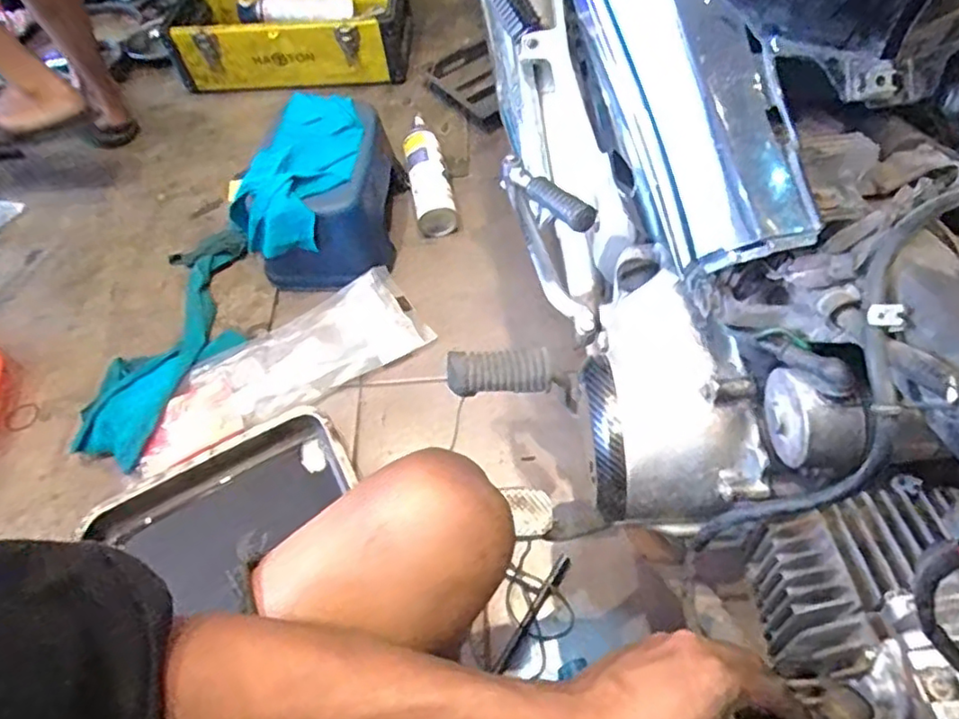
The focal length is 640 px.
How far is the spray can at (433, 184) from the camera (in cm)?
112.5
